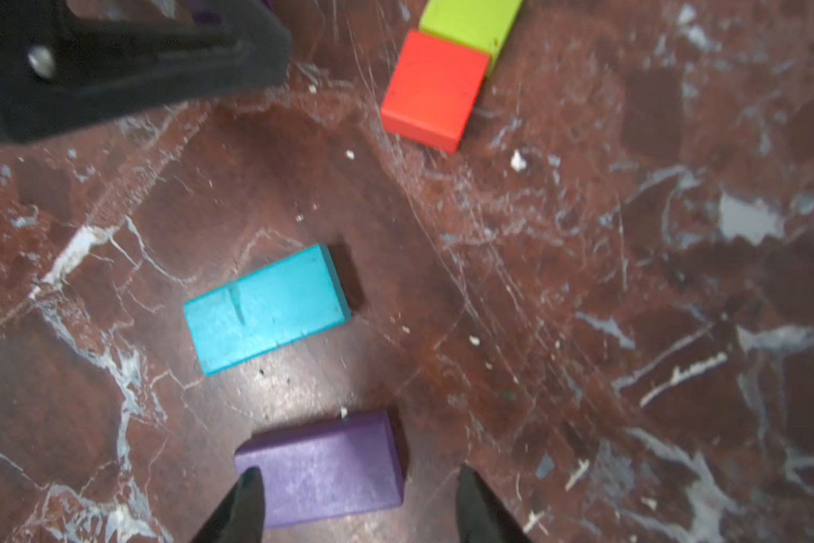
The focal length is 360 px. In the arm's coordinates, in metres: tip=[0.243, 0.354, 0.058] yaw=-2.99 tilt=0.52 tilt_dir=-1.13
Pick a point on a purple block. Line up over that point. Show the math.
Purple block: pixel (319, 469)
Where the gripper would land: (375, 433)
Offset right in the picture ≈ -0.020 m
Offset up in the picture ≈ -0.014 m
Picture right, in the arm's axes = (cos(yaw), sin(yaw)) = (cos(-2.99), sin(-2.99)) = (-0.989, -0.151)
Picture up, in the arm's axes = (-sin(yaw), cos(yaw)) = (0.151, -0.989)
Move = offset right × picture right + offset up × picture up = -0.020 × (-0.989, -0.151) + (-0.014) × (0.151, -0.989) = (0.018, 0.017) m
Goal = tip + move = (0.243, 0.354) + (0.018, 0.017) = (0.261, 0.371) m
Distance to move = √(0.018² + 0.017²) = 0.025 m
Lined up before moving (within 0.02 m)? 0.025 ≥ 0.02, so no
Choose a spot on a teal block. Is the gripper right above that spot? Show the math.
Teal block: pixel (264, 309)
Where the gripper would land: (375, 433)
Offset right in the picture ≈ -0.042 m
Offset up in the picture ≈ 0.041 m
Picture right, in the arm's axes = (cos(yaw), sin(yaw)) = (cos(-2.99), sin(-2.99)) = (-0.989, -0.151)
Picture up, in the arm's axes = (-sin(yaw), cos(yaw)) = (0.151, -0.989)
Move = offset right × picture right + offset up × picture up = -0.042 × (-0.989, -0.151) + 0.041 × (0.151, -0.989) = (0.048, -0.034) m
Goal = tip + move = (0.243, 0.354) + (0.048, -0.034) = (0.291, 0.320) m
Distance to move = √(0.048² + (-0.034)²) = 0.059 m
Lined up (within 0.02 m)? 0.059 ≥ 0.02, so no
